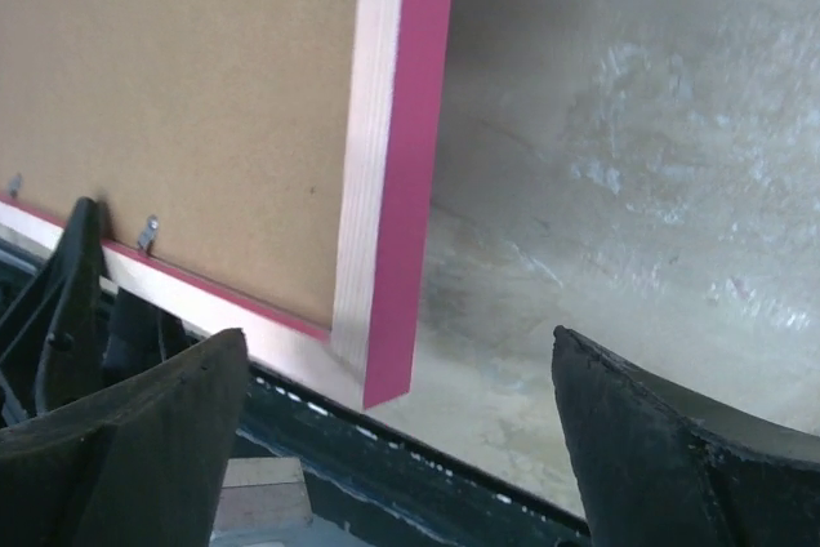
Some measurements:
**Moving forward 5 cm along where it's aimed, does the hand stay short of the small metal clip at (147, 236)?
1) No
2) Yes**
2

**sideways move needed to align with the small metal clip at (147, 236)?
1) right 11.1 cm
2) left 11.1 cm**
2

